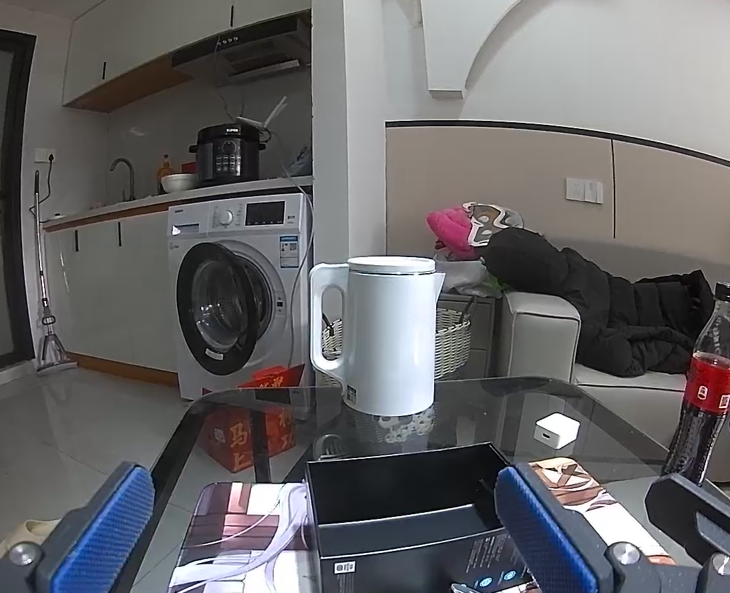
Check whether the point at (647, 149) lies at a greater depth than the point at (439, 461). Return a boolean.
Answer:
True
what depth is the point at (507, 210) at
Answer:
1.59m
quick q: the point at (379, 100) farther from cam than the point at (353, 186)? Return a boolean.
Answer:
True
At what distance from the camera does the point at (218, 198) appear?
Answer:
1.51m
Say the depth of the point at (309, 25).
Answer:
1.54m
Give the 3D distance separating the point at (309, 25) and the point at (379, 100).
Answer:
0.48m
